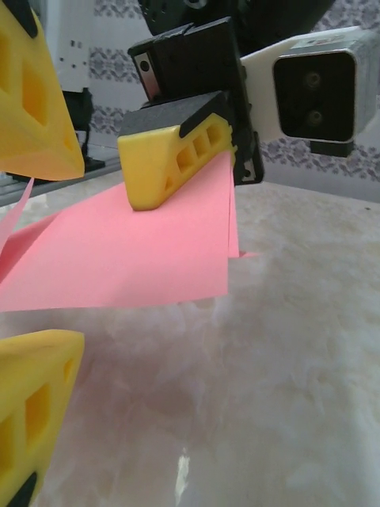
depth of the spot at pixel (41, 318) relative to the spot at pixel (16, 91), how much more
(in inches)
about 5.9 in
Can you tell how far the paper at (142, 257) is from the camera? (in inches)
about 4.5 in
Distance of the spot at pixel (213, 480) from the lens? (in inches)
about 5.2 in
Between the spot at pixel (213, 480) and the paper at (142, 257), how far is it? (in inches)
about 4.0 in
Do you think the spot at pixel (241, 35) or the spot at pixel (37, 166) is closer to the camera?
the spot at pixel (37, 166)
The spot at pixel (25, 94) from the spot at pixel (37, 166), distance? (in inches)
about 0.7 in
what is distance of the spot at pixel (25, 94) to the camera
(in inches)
about 2.8 in
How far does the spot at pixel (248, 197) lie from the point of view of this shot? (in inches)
about 21.4 in
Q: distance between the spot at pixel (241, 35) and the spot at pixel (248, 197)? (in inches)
about 14.1 in
